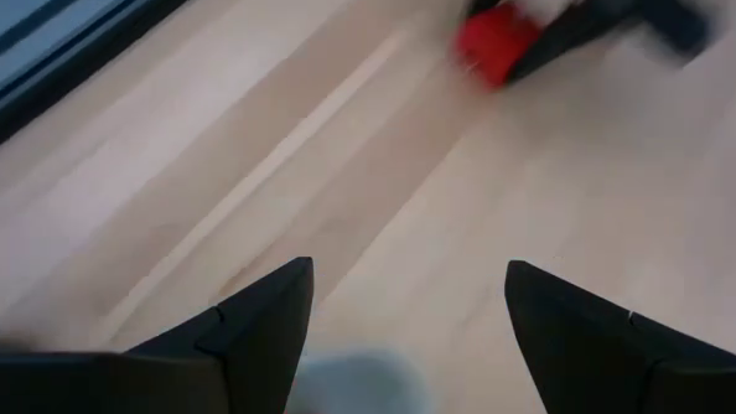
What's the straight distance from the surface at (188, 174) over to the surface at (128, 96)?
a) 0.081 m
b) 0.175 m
a
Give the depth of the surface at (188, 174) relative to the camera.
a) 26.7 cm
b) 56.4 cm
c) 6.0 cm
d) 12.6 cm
a
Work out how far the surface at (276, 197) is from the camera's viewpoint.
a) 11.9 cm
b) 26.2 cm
b
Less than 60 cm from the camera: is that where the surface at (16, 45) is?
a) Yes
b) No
a
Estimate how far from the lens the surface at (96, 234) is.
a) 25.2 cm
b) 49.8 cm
a
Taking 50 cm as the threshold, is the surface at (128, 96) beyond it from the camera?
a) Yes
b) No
b
